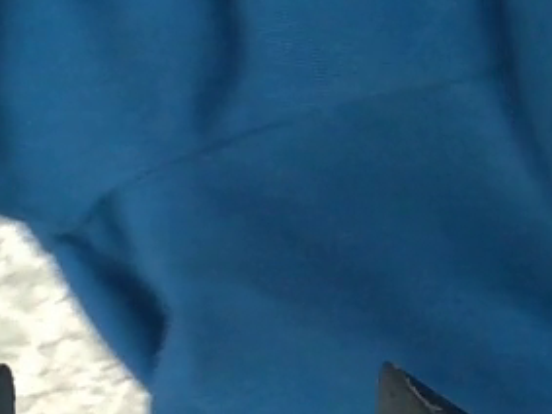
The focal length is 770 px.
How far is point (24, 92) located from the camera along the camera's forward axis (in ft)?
0.578

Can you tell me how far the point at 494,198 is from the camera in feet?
0.549

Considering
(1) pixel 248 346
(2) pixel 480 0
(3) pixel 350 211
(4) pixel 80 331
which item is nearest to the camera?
(2) pixel 480 0

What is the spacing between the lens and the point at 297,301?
19.8cm

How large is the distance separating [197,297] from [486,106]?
0.083 meters

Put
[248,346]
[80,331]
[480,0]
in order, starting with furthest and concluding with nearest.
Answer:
[80,331] > [248,346] > [480,0]

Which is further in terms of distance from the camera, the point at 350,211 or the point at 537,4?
the point at 350,211

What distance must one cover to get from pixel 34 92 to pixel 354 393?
0.116 m

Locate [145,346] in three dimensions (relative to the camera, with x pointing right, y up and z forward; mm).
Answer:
(-38, -40, 217)

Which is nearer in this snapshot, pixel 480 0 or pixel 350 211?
pixel 480 0

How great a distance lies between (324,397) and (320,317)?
0.028 metres

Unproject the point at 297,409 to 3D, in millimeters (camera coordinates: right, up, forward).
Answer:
(6, -58, 216)

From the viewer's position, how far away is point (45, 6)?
170 mm

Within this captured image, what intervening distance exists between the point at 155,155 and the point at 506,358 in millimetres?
100

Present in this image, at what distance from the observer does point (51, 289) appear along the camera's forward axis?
24.6 cm

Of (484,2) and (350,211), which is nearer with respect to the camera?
(484,2)

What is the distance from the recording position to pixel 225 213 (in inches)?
7.14

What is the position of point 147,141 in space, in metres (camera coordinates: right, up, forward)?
(-0.029, 0.014, 0.173)

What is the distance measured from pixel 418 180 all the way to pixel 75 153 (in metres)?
0.078

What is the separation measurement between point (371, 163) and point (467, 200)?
22mm

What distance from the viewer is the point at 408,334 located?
19.6 cm

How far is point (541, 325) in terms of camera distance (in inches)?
7.27

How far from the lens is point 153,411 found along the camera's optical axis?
224 mm
